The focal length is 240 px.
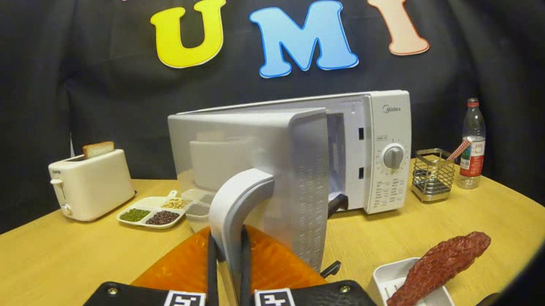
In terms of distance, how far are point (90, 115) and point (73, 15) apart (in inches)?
24.01

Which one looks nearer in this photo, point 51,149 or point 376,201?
point 376,201

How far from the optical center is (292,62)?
2.479ft

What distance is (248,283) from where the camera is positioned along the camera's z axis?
81 millimetres

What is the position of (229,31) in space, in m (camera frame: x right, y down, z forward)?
(-0.139, -0.499, 0.750)

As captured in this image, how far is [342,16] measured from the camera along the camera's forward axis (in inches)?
27.68

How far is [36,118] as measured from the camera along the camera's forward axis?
22.66 inches

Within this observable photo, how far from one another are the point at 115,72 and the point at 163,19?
316 mm

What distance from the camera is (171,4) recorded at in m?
0.727

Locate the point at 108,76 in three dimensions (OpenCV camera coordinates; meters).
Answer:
(-0.641, -0.346, 0.749)

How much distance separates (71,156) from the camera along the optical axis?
765 millimetres

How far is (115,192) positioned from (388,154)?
60.4cm

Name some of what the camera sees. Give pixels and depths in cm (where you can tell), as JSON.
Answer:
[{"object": "wooden worktop", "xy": [46, 270]}, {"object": "white microwave", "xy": [376, 154], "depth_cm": 35.4}, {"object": "white divided dish", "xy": [155, 212], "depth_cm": 47.3}, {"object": "orange mat", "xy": [193, 264], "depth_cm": 9.2}, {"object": "clear bottle", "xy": [473, 141]}, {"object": "wire basket", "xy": [432, 176]}]

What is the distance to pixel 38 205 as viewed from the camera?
22.25 inches

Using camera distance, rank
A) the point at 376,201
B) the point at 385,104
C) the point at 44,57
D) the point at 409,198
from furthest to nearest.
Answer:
the point at 44,57 > the point at 409,198 > the point at 376,201 > the point at 385,104

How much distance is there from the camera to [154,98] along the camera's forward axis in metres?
0.786

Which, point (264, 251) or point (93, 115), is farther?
point (93, 115)

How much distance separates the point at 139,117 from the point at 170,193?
1.385 ft
